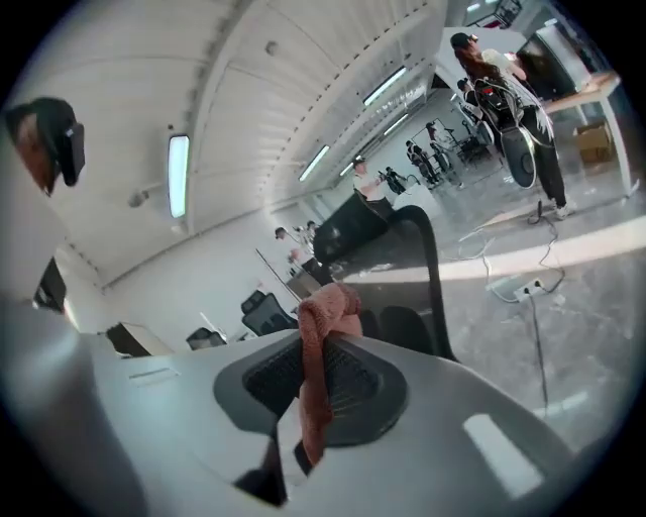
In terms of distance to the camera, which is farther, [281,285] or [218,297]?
[281,285]

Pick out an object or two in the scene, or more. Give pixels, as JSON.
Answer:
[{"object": "cloth", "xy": [321, 347]}]

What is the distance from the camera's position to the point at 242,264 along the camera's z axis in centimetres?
313.5

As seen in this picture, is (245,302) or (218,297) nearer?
(245,302)

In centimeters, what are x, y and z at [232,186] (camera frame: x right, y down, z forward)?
(-176.1, -138.5, 270.9)

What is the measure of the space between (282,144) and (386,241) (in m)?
3.26

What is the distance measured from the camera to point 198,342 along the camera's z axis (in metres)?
1.46

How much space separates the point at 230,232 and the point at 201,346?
2539 millimetres

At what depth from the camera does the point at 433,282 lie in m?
0.35

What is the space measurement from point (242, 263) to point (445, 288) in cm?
346.1

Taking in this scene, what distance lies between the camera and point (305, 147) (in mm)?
3299

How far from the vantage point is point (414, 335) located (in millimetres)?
395

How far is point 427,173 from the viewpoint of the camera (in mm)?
3921

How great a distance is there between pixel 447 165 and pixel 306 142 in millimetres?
3905

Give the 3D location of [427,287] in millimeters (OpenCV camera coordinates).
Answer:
(298, 91, 366)

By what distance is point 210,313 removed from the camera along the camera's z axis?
2.33m

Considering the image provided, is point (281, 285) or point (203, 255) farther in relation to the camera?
point (281, 285)

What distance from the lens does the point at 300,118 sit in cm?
227.1
